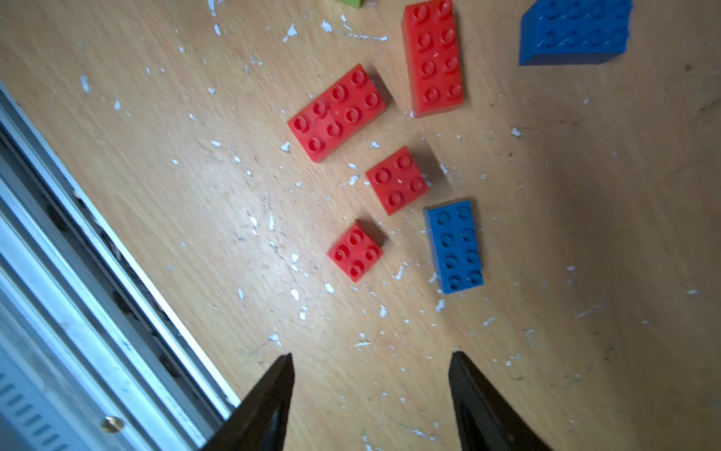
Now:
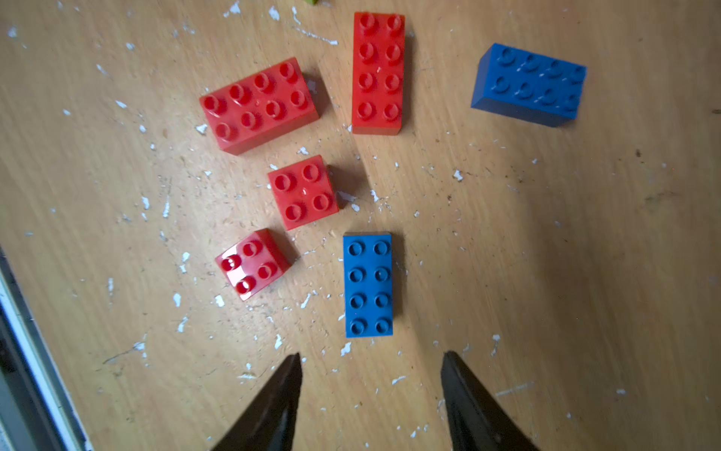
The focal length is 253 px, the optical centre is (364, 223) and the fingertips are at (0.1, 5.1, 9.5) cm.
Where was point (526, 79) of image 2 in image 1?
[574, 26]
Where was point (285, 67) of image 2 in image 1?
[355, 74]
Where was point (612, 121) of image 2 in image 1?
[658, 43]
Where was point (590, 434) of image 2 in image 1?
[667, 334]
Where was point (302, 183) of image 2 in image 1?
[396, 173]
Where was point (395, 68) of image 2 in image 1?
[450, 50]
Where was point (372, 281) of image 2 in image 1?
[460, 242]
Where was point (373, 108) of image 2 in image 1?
[438, 92]
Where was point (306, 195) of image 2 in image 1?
[401, 183]
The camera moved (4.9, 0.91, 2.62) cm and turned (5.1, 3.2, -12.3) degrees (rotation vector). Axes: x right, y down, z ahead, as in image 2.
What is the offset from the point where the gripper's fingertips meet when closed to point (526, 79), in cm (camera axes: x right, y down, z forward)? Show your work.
In image 1: (574, 26)
Lens distortion: small
Corrected for the turn = (574, 26) rotated by (-5.1, -3.2, 12.3) degrees = (572, 109)
Disparity in x = 572 − 526 = 46 px
Pixels from centre = 572 − 364 = 208 px
Depth = (focal length × move right − pixels from centre × move ahead) ÷ disparity = (253 × 4.9 − 208 × 2.62) ÷ 46 = (1239.7 − 544.96) ÷ 46 = 694.74 ÷ 46 = 15.1 cm
Right of the camera ≈ 9.6 cm
Down from the camera ≈ -8.0 cm
Offset = (right, down, depth) − fingertips = (9.6, -8.0, 15.1) − (0.1, 5.1, 9.5) = (9.5, -13.1, 5.6) cm
If I closed now, would that point be between the fingertips? no
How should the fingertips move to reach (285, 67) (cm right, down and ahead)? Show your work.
In image 1: (355, 74)
Lens distortion: small
Corrected for the turn = (355, 74) rotated by (-5.1, -3.2, 12.3) degrees = (370, 103)
Disparity in x = 370 − 285 = 85 px
Pixels from centre = 370 − 364 = 6 px
Depth = (focal length × move right − pixels from centre × move ahead) ÷ disparity = (253 × 4.9 − 6 × 2.62) ÷ 85 = (1239.7 − 15.72) ÷ 85 = 1223.98 ÷ 85 = 14.4 cm
Right of the camera ≈ -4.5 cm
Down from the camera ≈ -8.3 cm
Offset = (right, down, depth) − fingertips = (-4.5, -8.3, 14.4) − (0.1, 5.1, 9.5) = (-4.6, -13.4, 4.9) cm
If I closed now, would that point be between the fingertips? no
